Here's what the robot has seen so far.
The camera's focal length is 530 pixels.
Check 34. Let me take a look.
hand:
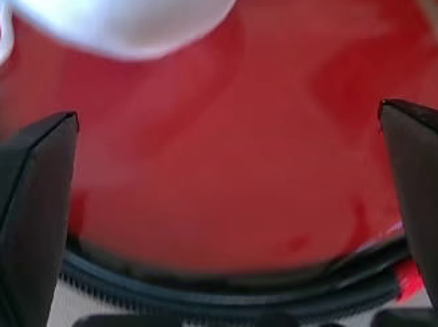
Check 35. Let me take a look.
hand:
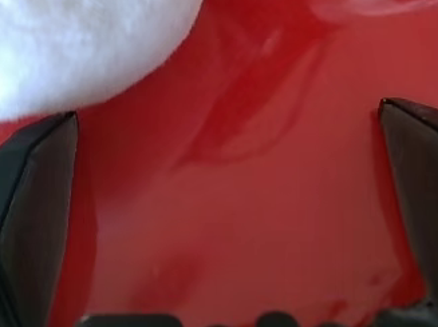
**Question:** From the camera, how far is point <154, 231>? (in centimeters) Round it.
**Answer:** Estimated at 13 centimeters.

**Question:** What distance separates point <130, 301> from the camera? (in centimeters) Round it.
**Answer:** Estimated at 12 centimeters.

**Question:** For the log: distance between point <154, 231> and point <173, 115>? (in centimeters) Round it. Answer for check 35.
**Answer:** About 3 centimeters apart.

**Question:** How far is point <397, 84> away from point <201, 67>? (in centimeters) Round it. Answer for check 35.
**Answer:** The distance is about 5 centimeters.

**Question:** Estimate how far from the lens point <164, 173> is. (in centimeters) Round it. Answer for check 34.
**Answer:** The camera is 16 centimeters from point <164, 173>.

